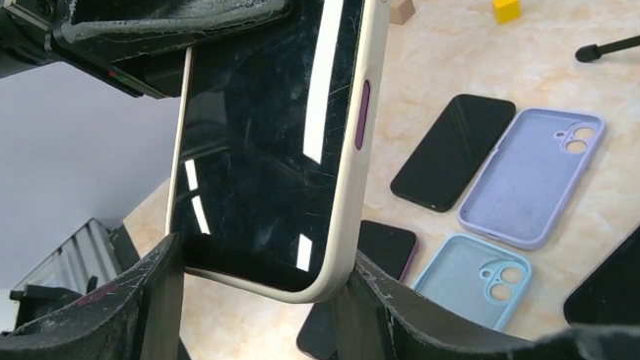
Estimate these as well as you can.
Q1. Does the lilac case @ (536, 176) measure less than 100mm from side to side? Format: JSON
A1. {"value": true}

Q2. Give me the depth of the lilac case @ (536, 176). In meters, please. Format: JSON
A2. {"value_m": 0.390}

